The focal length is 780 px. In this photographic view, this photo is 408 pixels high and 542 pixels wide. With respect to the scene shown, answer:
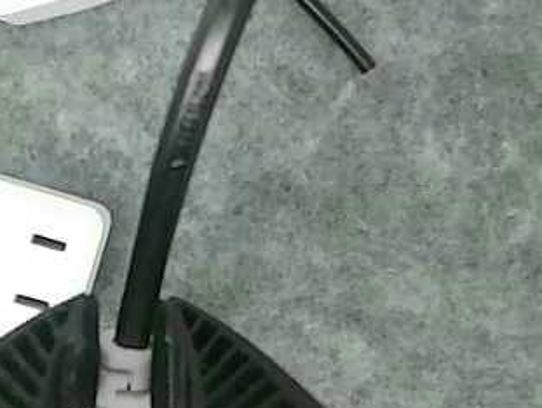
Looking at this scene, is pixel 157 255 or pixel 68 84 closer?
pixel 157 255

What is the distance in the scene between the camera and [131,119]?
0.168 m

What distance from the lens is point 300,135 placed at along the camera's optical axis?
6.84 inches

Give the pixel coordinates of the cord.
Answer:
[210, 74]

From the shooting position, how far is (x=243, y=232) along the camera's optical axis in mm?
173

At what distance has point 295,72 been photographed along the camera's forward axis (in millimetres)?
173

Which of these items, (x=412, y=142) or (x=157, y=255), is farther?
(x=412, y=142)

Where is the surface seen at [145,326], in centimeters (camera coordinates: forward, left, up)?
(12.7, 2.0, -2.0)

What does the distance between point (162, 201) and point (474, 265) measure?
0.090 meters

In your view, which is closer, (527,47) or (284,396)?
(284,396)

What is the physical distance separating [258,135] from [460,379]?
71mm

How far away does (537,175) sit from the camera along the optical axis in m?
0.182

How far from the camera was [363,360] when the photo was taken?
17.8 cm

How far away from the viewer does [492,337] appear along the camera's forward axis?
0.598 ft

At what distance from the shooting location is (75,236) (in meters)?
0.148

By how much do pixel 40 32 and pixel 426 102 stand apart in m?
0.085

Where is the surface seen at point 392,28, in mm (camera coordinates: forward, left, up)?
(176, -26, 38)

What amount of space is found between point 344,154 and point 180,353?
71 mm
